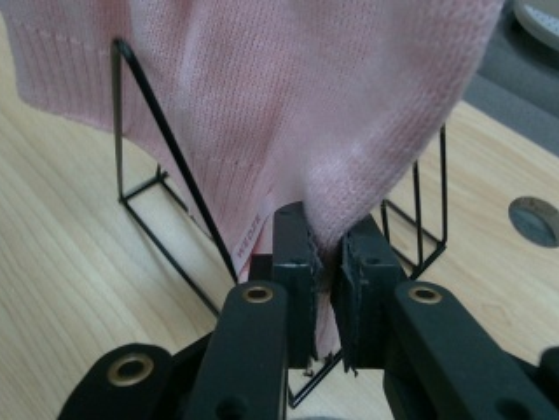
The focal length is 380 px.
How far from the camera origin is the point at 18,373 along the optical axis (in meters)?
0.22

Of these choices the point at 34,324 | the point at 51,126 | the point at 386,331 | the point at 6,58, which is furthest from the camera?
the point at 6,58

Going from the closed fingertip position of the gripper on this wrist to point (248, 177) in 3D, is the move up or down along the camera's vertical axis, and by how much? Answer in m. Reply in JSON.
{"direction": "up", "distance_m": 0.020}

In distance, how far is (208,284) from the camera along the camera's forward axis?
25.6 cm

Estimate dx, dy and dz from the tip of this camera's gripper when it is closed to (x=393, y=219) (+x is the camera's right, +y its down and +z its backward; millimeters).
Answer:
(78, 1, -183)

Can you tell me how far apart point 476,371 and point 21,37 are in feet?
0.58

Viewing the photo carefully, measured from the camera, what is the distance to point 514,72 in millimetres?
1404

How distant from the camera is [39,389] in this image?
0.22 meters

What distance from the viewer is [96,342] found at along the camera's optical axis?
232mm

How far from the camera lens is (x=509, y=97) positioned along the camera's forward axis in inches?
52.10

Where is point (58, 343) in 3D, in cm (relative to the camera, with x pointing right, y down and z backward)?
(-13.3, 8.1, -23.0)

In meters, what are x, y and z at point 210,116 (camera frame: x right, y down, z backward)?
(-0.027, -0.037, -0.151)

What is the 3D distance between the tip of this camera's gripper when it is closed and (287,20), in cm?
6.4

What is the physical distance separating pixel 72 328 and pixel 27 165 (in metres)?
0.15

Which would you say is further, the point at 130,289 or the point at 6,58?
the point at 6,58

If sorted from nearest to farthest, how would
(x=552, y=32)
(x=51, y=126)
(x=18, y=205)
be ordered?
(x=18, y=205) → (x=51, y=126) → (x=552, y=32)

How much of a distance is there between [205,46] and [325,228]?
82 mm

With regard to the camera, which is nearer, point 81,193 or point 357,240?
point 357,240

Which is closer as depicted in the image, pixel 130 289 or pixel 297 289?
pixel 297 289

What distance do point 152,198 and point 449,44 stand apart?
0.26 m

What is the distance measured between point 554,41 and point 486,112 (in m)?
0.48

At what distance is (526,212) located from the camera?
1.014 ft

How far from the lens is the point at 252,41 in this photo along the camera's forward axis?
12.6 centimetres

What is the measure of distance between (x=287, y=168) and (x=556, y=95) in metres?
1.62

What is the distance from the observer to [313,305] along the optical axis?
81 millimetres

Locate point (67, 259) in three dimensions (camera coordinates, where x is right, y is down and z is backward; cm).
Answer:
(-14.5, 3.4, -26.1)

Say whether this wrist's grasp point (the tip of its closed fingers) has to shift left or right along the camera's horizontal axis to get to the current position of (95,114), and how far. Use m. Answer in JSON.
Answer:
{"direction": "left", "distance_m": 0.094}
